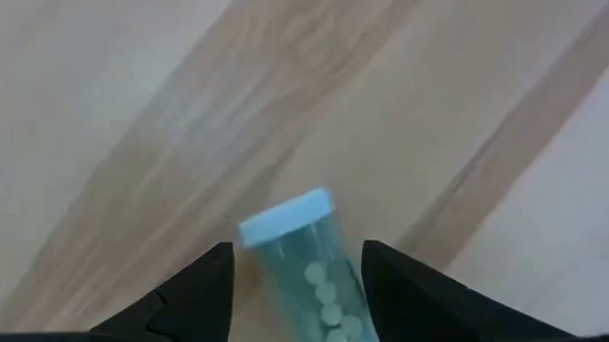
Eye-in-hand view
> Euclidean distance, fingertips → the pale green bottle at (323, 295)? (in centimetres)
~1.7 centimetres
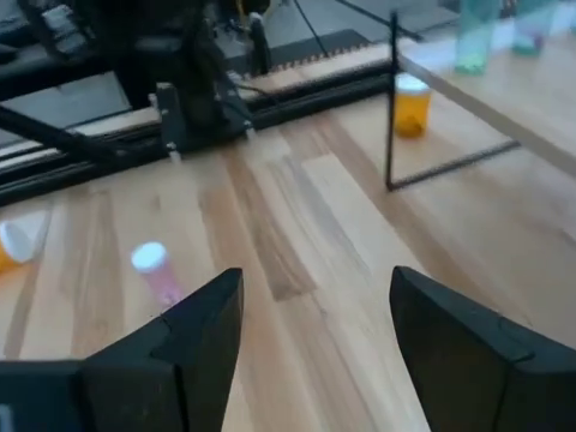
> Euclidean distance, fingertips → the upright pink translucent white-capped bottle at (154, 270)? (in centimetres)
~22.8 centimetres
